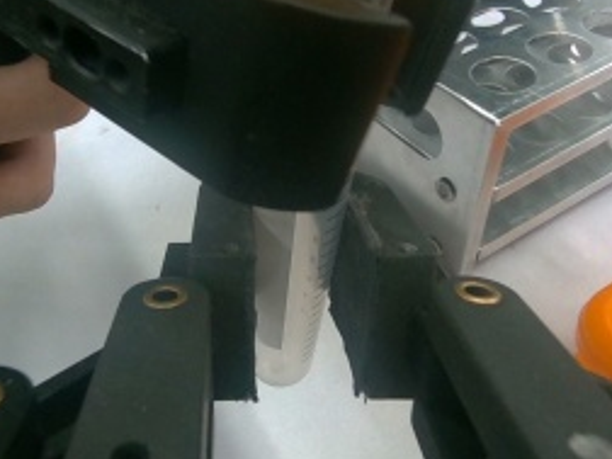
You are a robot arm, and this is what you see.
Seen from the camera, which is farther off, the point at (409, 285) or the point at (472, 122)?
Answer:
point at (472, 122)
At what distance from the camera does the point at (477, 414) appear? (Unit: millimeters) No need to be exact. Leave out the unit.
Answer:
61
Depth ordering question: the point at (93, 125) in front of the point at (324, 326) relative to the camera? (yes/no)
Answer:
No
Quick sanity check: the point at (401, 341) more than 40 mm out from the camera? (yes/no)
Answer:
Yes
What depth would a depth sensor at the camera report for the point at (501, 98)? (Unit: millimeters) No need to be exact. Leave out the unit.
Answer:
158
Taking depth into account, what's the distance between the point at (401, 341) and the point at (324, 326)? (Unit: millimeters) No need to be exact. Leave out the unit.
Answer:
114
